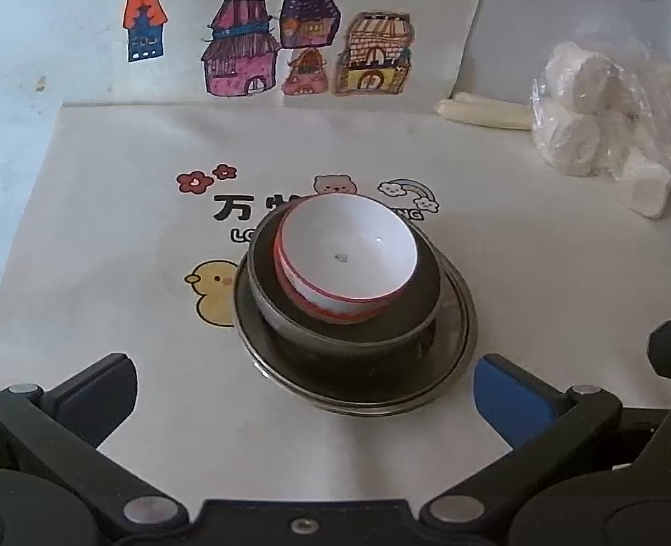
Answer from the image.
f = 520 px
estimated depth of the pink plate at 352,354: Not visible
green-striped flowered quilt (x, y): Green-striped flowered quilt not found
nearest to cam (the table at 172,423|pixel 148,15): The table at 172,423
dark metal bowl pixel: 292,311
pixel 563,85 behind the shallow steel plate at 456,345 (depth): 15.1 cm
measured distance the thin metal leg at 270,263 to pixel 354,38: Not visible
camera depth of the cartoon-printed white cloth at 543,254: 46.2 cm
